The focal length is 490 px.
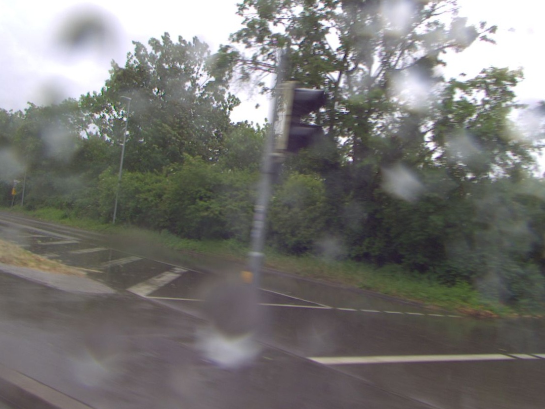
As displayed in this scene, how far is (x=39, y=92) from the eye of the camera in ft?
48.8

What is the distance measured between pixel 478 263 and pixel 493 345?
8.27ft

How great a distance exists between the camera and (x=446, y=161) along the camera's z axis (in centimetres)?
1631

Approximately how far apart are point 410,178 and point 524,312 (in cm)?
533

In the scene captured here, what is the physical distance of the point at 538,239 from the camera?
51.5 ft

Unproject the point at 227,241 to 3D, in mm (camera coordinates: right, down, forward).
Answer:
(-2152, 1696, 22858)

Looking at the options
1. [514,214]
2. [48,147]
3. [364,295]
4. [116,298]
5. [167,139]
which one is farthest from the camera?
[48,147]

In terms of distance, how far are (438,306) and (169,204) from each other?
15735mm

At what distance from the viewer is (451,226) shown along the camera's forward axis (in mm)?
18169

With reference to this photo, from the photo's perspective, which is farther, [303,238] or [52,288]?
[303,238]

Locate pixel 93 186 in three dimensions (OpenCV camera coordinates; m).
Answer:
(-15.39, -1.50, 41.80)

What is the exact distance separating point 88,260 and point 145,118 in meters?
24.1

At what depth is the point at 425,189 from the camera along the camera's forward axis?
16.1m

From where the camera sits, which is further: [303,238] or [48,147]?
[48,147]

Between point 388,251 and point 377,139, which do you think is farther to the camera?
point 388,251

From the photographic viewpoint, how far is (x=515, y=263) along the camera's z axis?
15.7m

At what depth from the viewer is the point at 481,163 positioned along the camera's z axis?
14431 millimetres

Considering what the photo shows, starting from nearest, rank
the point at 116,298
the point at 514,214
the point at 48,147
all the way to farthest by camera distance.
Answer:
the point at 116,298
the point at 514,214
the point at 48,147

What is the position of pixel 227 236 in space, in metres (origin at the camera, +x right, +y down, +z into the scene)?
(-2.31, 1.57, 24.91)

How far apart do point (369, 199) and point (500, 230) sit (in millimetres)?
4684

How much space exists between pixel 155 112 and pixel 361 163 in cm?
2376

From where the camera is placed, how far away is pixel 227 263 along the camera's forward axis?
21.2 meters

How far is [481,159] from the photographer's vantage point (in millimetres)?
14397
